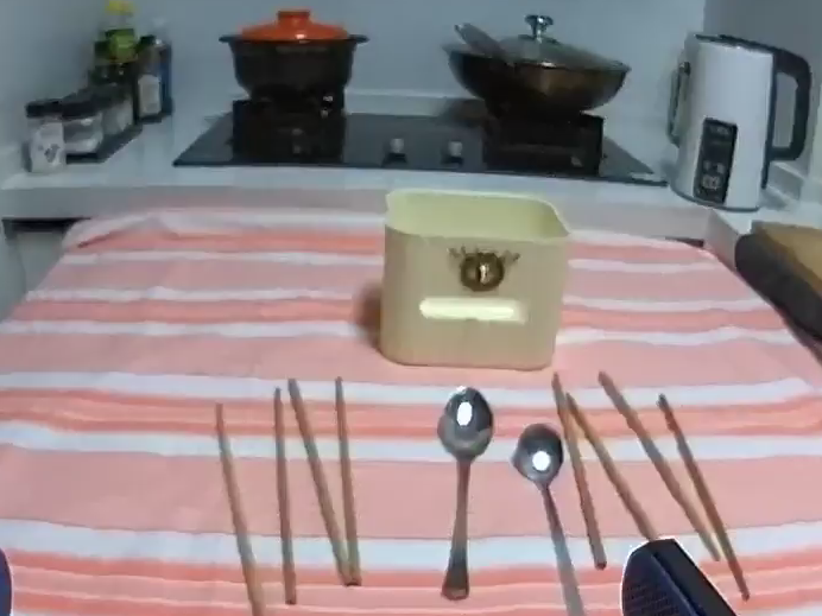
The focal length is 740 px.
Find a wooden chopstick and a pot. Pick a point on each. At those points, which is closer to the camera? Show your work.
Wooden chopstick: at (255, 597), depth ≈ 41.4 cm
Pot: at (289, 56), depth ≈ 113.5 cm
Compare the depths: 41.4 < 113.5
Closer to the camera: wooden chopstick
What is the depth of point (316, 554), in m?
0.448
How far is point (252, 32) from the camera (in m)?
1.166
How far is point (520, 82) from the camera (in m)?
1.080
